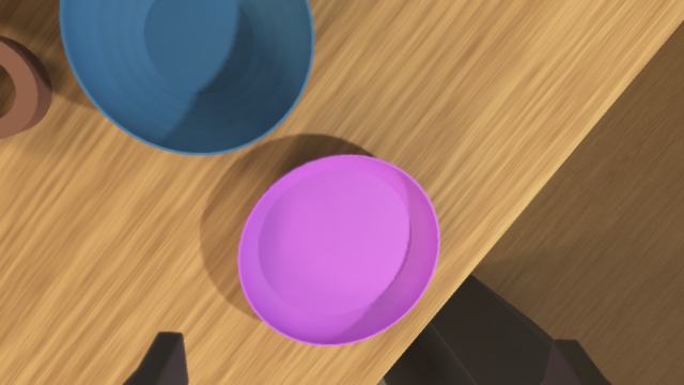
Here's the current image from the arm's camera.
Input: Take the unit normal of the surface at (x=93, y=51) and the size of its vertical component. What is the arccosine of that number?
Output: 55 deg
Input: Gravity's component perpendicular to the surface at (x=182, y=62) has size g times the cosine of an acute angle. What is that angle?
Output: 0 deg
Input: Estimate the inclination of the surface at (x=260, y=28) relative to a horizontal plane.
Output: 31 deg
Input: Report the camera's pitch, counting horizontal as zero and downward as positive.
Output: 68 deg
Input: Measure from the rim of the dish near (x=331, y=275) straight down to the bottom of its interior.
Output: 1.8 cm
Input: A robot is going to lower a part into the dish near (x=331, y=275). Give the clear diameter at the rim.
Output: 12.8 cm
